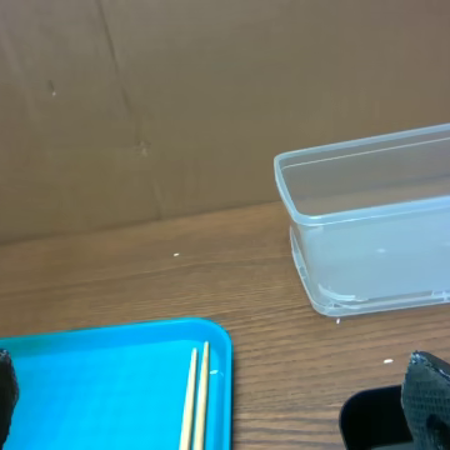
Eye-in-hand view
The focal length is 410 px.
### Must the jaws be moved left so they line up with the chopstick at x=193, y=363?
Yep.

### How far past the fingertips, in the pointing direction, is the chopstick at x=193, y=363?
~19.6 centimetres.

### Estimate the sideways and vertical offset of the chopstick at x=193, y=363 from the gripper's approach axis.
Left by 1.4 centimetres, down by 18.3 centimetres.

